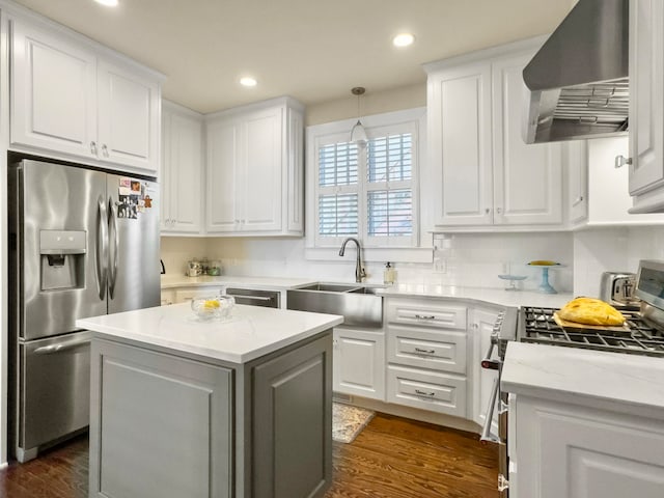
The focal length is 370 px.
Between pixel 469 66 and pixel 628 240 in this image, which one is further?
pixel 469 66

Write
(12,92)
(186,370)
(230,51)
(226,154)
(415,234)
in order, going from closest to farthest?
(186,370) < (12,92) < (230,51) < (415,234) < (226,154)

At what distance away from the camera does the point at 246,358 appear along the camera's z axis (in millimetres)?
1205

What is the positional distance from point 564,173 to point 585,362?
177 cm

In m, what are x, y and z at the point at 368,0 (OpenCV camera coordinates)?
(0.20, -1.38, 2.08)

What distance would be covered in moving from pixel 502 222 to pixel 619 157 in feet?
4.30

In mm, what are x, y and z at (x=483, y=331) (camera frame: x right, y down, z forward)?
(952, 516, 2342)

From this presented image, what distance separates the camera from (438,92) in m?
2.77

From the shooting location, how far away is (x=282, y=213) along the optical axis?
136 inches

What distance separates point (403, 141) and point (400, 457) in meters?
2.39

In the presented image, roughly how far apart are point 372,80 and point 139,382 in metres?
2.74

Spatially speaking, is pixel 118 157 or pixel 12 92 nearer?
pixel 12 92

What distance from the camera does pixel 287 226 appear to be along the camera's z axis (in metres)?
3.46

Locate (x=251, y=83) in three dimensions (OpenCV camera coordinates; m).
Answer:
(-0.68, -1.39, 3.14)

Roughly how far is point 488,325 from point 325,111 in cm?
244

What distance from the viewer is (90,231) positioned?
7.83ft

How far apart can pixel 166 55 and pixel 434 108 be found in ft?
6.48

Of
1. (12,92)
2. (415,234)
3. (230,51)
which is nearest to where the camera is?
(12,92)

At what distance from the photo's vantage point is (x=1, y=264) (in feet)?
6.63

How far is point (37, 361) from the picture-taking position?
2129mm

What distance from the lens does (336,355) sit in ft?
9.51

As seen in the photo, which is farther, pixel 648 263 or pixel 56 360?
pixel 56 360

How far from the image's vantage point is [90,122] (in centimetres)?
246
